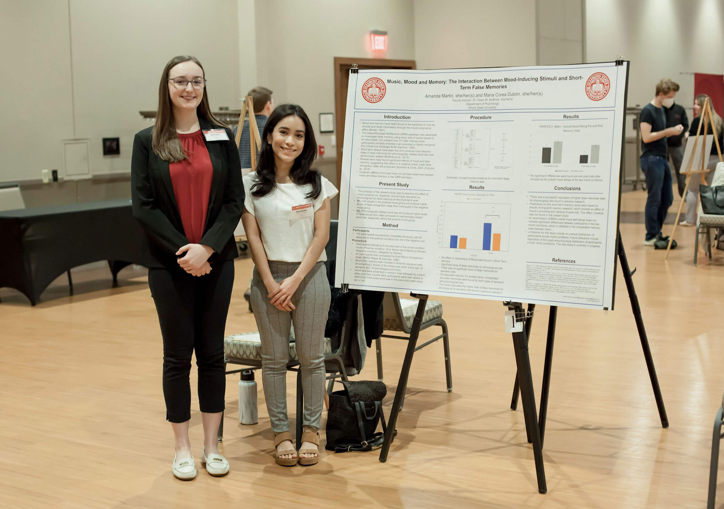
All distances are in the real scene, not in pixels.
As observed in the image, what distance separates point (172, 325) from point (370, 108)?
1.11 m

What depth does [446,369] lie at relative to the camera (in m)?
3.83

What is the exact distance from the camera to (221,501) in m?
2.69

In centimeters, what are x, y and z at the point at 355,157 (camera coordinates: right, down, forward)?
(-2, -38, 298)

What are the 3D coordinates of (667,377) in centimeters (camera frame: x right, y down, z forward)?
(155, 63, 389)

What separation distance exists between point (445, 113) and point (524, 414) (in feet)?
3.93

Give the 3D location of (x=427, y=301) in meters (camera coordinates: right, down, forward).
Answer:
(0.32, 0.23, 3.76)

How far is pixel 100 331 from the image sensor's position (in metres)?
5.34

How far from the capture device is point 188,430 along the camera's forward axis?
3.23 meters

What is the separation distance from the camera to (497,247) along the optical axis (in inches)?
108

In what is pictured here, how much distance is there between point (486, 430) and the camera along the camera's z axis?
130 inches

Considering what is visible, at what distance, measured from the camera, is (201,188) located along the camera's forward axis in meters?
2.78

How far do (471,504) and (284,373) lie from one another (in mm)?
902

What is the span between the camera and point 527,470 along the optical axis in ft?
9.48

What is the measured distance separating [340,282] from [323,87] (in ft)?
27.1

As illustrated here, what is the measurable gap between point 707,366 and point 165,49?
276 inches

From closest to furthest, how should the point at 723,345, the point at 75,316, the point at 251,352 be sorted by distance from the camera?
the point at 251,352 < the point at 723,345 < the point at 75,316

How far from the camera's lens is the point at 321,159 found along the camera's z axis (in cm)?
1102

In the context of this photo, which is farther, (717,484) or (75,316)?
(75,316)

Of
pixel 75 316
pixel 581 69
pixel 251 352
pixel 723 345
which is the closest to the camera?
pixel 581 69

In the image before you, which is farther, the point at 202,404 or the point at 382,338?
the point at 382,338

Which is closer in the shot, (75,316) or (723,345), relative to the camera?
(723,345)

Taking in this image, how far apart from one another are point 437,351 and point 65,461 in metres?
2.31
